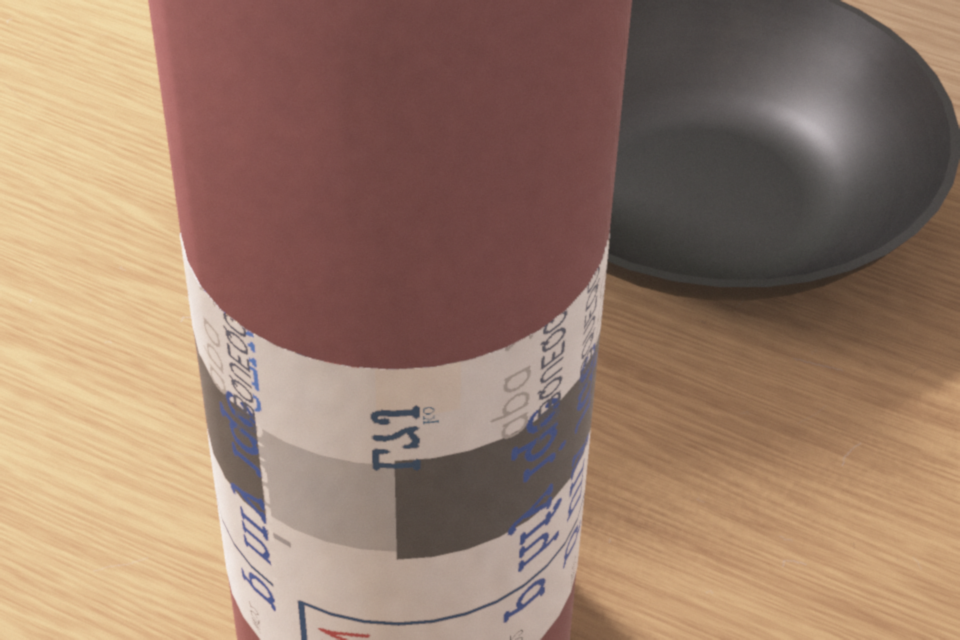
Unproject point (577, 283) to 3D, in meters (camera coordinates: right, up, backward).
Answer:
(0.019, 0.007, -0.360)

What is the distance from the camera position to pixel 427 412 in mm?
359

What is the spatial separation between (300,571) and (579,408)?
72 millimetres

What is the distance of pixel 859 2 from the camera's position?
2.059 meters

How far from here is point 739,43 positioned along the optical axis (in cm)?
63.5

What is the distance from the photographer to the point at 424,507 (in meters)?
0.381

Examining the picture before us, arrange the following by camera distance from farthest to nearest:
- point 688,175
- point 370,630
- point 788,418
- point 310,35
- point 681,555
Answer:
point 688,175 > point 788,418 > point 681,555 > point 370,630 > point 310,35

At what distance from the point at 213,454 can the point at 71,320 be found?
171 mm

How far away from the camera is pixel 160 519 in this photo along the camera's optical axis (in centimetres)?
51.6

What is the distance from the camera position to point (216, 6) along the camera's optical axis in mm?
298

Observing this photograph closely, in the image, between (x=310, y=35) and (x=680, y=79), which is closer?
(x=310, y=35)

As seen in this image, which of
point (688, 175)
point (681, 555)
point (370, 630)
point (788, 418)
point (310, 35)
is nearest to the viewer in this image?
point (310, 35)

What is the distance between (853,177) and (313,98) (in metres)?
0.337

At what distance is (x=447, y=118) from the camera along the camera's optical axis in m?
0.306

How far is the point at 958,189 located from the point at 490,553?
0.282 meters

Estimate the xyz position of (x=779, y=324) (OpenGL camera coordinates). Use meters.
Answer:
(0.093, -0.001, -0.572)

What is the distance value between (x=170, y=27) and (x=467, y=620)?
16.3 centimetres

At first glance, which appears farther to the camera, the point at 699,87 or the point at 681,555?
the point at 699,87

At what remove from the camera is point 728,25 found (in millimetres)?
635

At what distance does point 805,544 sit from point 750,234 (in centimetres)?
11.9

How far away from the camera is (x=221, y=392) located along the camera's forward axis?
38.2 centimetres

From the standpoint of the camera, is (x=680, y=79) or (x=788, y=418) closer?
(x=788, y=418)

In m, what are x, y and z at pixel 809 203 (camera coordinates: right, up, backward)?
(0.108, 0.038, -0.603)
